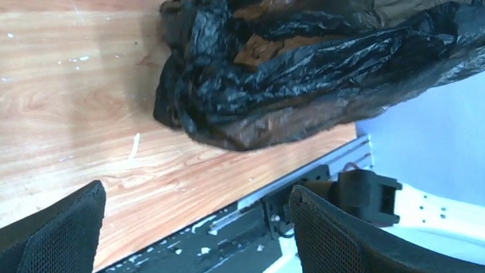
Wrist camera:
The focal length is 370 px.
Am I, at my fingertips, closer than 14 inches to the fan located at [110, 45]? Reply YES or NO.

Not in the image

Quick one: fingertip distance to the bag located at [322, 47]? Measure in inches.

6.6

